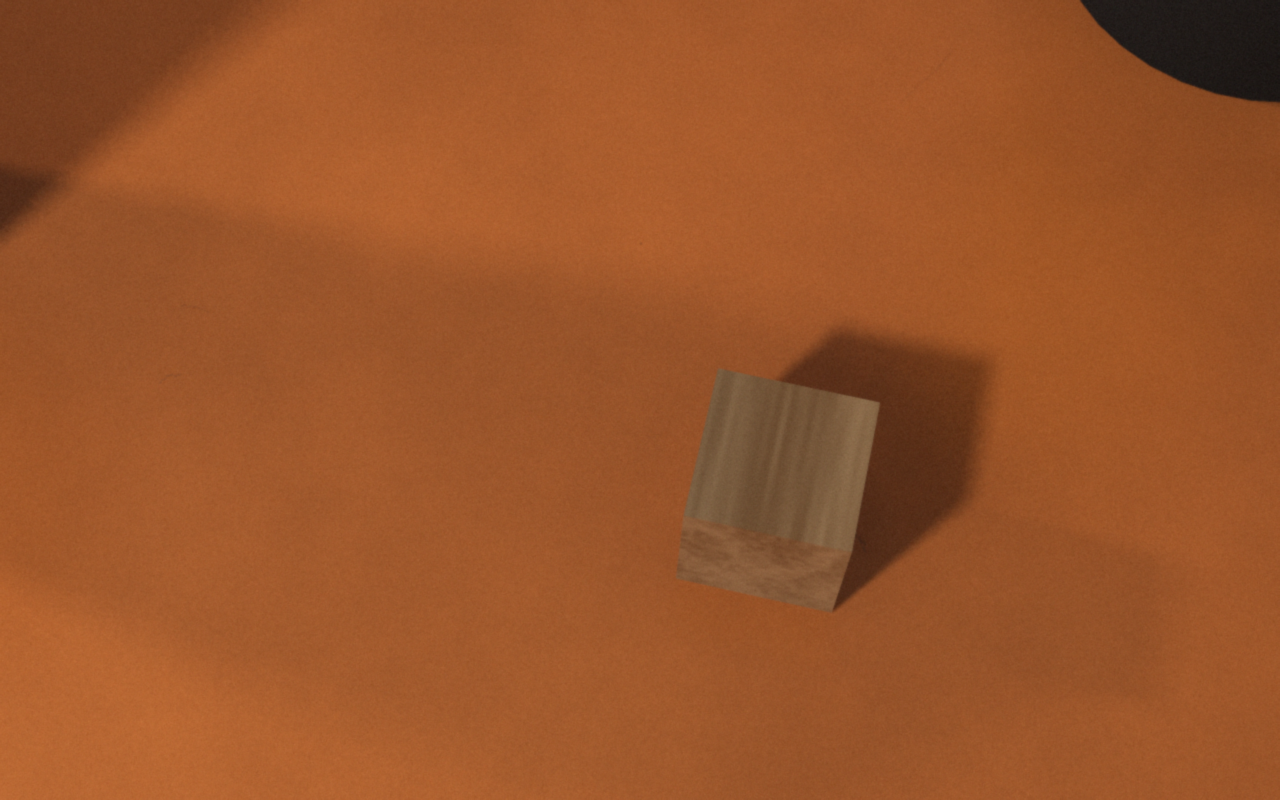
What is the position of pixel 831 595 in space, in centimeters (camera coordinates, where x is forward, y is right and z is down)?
(30.3, 3.0, 3.1)

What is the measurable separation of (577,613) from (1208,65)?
0.513ft

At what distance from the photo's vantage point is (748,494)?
0.29 m

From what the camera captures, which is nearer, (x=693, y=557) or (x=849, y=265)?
(x=693, y=557)

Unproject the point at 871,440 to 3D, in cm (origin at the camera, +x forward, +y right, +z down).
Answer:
(29.5, 3.6, 0.6)

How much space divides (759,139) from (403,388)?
0.267 ft

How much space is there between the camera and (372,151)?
13.67 inches

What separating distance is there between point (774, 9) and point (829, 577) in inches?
4.82

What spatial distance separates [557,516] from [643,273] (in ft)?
0.16

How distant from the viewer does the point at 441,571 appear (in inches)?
12.24

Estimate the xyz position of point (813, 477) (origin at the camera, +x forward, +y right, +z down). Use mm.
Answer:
(292, 26, 12)

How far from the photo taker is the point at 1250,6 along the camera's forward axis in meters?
0.34

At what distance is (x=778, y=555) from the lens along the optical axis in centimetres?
29.4

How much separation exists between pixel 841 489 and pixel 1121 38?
0.12 metres

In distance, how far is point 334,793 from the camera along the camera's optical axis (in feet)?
0.96

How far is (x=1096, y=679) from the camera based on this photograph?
1.003 ft

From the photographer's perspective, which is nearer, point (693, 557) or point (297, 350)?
point (693, 557)

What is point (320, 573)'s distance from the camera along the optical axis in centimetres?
31.0

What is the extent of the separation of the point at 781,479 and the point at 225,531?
0.303 feet

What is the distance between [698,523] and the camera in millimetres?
290

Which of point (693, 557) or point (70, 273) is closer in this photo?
point (693, 557)
